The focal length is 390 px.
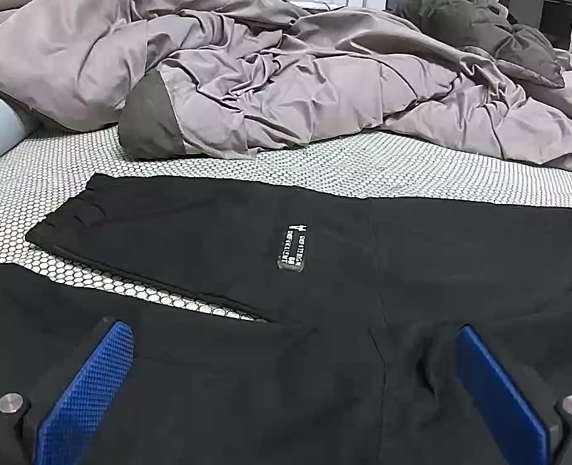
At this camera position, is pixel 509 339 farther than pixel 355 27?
No

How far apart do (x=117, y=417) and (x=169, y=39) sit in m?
0.69

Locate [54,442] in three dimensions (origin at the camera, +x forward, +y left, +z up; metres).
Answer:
(0.063, 0.049, -0.045)

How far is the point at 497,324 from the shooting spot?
0.31 meters

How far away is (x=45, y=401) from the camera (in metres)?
0.07

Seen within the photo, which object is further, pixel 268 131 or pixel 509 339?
pixel 268 131

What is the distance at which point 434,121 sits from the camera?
2.094 feet

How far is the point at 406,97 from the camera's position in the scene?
2.159 feet

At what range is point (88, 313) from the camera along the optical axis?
28.2 centimetres

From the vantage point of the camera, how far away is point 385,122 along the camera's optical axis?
66.9cm

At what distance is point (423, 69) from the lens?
668mm

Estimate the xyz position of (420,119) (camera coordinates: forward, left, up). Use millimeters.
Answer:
(647, -239, 201)

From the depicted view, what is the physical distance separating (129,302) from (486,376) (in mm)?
280

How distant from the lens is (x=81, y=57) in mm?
624

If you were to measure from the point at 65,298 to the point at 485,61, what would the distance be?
0.79m

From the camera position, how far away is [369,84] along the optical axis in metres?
0.66

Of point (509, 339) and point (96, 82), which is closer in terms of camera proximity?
point (509, 339)

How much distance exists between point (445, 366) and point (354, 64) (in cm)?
58.0

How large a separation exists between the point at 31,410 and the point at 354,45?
776mm

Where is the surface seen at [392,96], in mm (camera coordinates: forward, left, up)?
(659, -194, 247)

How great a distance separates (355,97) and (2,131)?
66.5 centimetres
